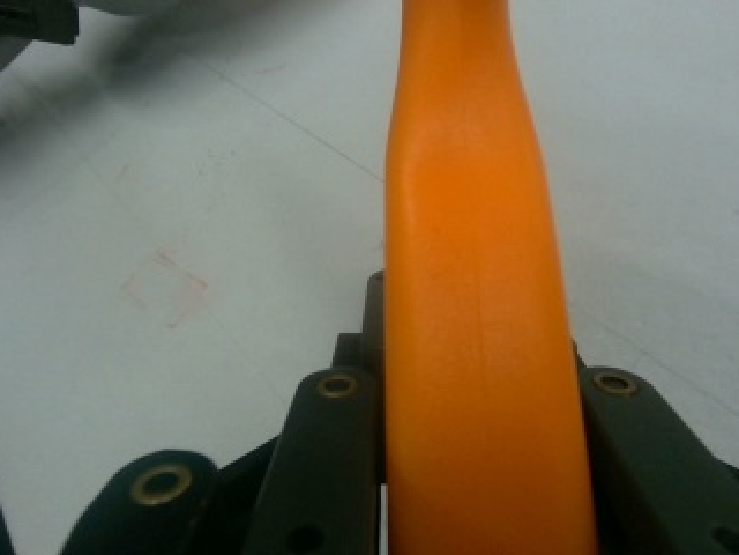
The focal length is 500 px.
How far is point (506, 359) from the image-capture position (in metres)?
0.068

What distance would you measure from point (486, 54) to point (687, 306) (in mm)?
114

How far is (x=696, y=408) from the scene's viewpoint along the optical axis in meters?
0.138

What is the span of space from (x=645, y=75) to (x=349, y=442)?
8.20 inches

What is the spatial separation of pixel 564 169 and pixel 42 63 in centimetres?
39.1

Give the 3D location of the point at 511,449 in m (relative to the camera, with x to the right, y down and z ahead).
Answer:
(0.018, 0.022, 0.064)

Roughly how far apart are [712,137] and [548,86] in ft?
0.229

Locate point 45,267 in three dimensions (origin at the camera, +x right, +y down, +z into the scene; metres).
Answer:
(-0.167, -0.005, 0.269)

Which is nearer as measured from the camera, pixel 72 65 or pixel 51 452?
pixel 51 452

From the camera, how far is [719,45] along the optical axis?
0.195 meters

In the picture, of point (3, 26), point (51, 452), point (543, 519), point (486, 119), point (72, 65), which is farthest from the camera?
point (72, 65)

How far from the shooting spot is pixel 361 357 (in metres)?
0.092

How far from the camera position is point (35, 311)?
25.5cm

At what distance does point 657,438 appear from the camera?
6.3 centimetres

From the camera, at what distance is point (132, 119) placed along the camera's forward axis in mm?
310

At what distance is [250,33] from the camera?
31.5cm

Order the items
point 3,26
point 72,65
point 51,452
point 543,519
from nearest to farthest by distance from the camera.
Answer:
point 543,519 → point 51,452 → point 3,26 → point 72,65

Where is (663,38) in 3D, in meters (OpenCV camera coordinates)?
(0.127, -0.103, 0.206)

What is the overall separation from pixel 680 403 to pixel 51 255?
0.292m

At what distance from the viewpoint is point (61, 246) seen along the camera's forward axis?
0.272m

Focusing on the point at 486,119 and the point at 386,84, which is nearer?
the point at 486,119

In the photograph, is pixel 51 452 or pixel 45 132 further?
pixel 45 132

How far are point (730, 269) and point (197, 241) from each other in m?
0.215
